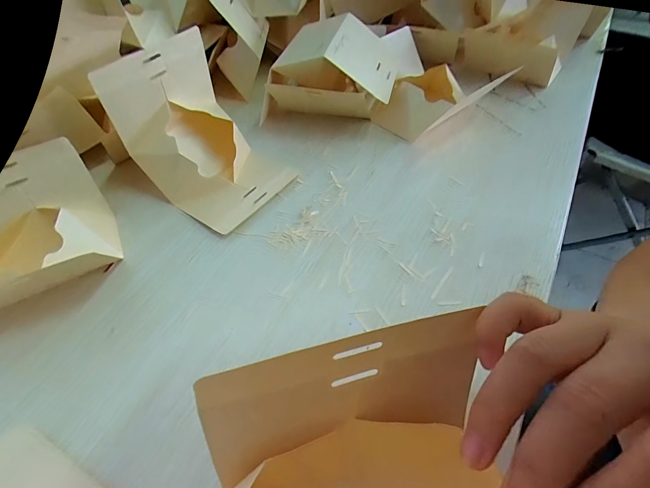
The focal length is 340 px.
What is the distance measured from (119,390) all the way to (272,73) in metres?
0.378

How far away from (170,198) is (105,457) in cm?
25.8

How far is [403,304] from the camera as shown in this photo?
307 mm

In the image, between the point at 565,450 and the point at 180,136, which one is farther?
the point at 180,136

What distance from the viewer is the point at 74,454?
24.1 cm

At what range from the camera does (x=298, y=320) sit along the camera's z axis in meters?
0.302

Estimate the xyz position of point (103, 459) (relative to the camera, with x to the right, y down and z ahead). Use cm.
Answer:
(-15.6, 15.1, 24.0)

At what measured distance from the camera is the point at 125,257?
354 millimetres

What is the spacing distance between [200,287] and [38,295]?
0.530 ft

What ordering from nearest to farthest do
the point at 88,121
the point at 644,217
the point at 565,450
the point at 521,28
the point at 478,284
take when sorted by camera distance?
the point at 565,450 → the point at 478,284 → the point at 88,121 → the point at 521,28 → the point at 644,217

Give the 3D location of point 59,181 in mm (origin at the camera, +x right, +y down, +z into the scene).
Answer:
(-286, -68, 367)

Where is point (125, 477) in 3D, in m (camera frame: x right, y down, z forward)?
(-0.137, 0.160, 0.234)

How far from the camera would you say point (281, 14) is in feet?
1.707

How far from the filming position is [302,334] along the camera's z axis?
291 mm

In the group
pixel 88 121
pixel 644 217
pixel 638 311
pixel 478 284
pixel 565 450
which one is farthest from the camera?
pixel 644 217

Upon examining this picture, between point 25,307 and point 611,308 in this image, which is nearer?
point 611,308

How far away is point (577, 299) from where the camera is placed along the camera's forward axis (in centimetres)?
112.6

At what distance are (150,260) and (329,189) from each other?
8.17 inches

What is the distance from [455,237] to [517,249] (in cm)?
5.9

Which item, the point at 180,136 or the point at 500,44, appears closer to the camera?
the point at 180,136

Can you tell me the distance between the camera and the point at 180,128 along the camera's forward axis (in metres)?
0.401

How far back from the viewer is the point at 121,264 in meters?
0.351

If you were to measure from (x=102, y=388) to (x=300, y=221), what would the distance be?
230mm
